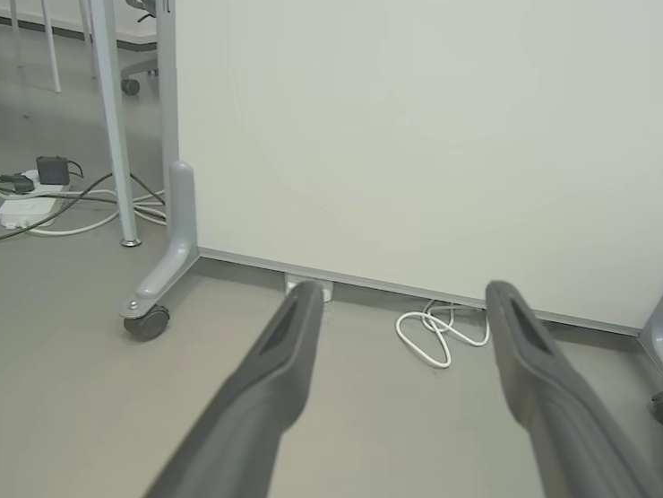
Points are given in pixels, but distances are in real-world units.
I'd like to know the distance between point column 465, row 269 and point column 609, row 336. -> 413 millimeters
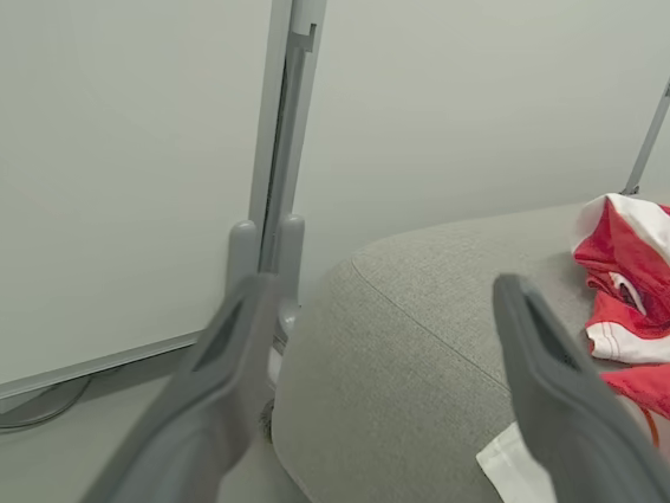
I'd like to know the distance between point column 578, row 134 and point column 268, row 487. -> 939 millimeters
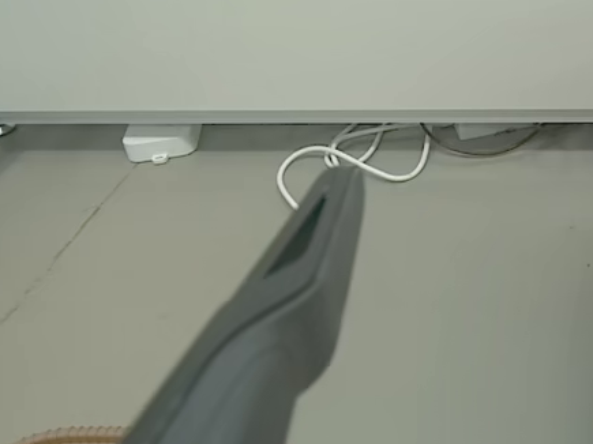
I'd like to know the distance between point column 265, row 293 and point column 181, row 175. -> 916 millimeters
